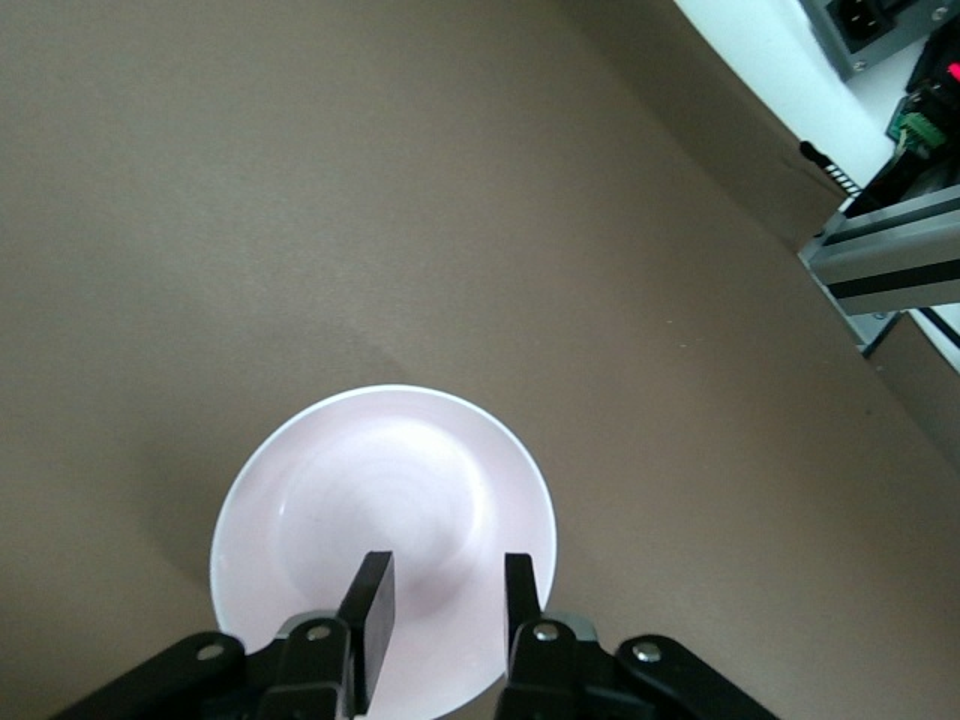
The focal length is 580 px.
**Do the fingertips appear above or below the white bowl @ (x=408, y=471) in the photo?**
below

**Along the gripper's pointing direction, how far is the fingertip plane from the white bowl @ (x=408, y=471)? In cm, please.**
5.7 centimeters

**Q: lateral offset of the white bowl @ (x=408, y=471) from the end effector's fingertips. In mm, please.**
18 millimeters to the left

